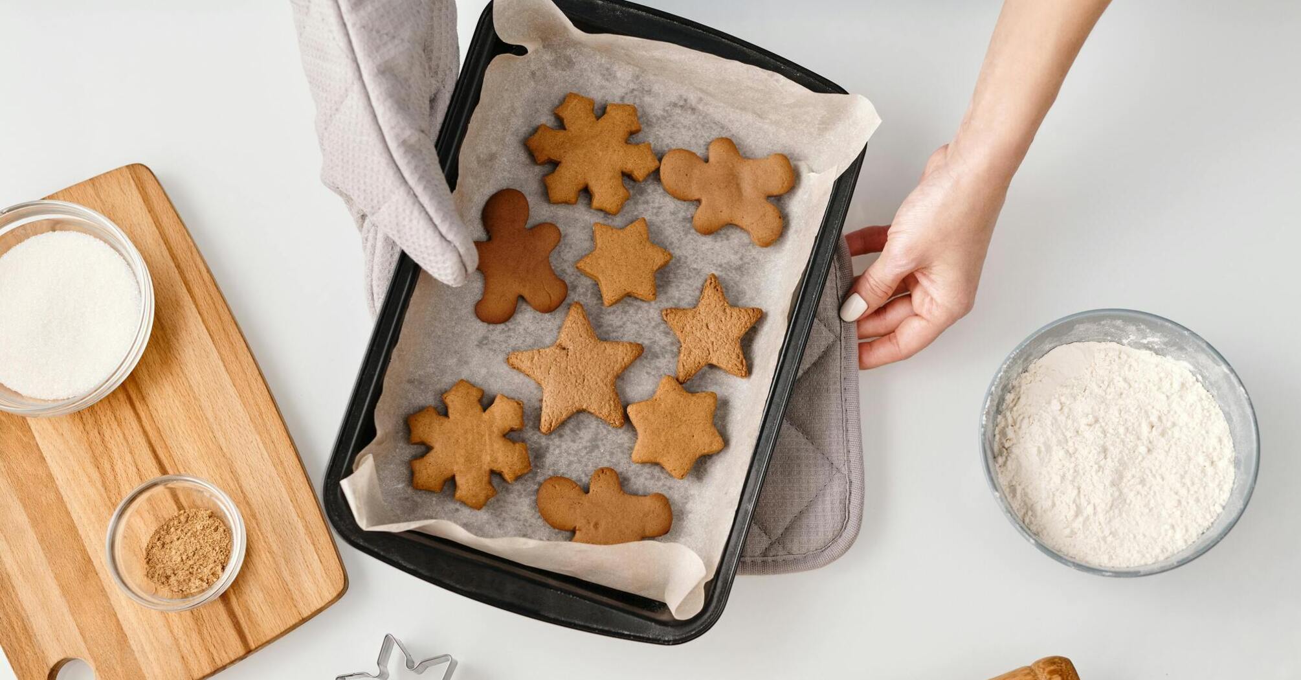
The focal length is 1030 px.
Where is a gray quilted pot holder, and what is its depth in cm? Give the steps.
Pixel: (813, 449)
Opposite edges: (793, 570), (842, 241)
Apparent span = √((842 - 793)² + (570 - 241)²) = 333 px
Physical span ≈ 21.2 cm
Distance from the camera = focal length × physical span / apparent span = 1030 × 21.2 / 333 = 65.6 cm
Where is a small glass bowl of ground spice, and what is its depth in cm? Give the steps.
Pixel: (176, 543)
Opposite edges: (113, 578), (237, 508)
Apparent span = √((237 - 113)² + (578 - 508)²) = 142 px
Physical span ≈ 8.9 cm
Distance from the camera = focal length × physical span / apparent span = 1030 × 8.9 / 142 = 64.6 cm
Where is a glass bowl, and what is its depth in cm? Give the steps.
Pixel: (1154, 343)
Opposite edges: (1013, 351), (1256, 473)
Apparent span = √((1256 - 1013)² + (473 - 351)²) = 272 px
Physical span ≈ 17.2 cm
Distance from the camera = focal length × physical span / apparent span = 1030 × 17.2 / 272 = 65.1 cm
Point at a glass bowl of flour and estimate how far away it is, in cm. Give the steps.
Pixel: (1120, 442)
Opposite edges: (990, 385), (1248, 499)
Apparent span = √((1248 - 990)² + (499 - 385)²) = 282 px
Physical span ≈ 17.8 cm
Distance from the camera = focal length × physical span / apparent span = 1030 × 17.8 / 282 = 65.0 cm
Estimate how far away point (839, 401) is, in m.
0.657
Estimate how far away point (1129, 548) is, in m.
0.640
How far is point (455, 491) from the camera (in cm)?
63.6
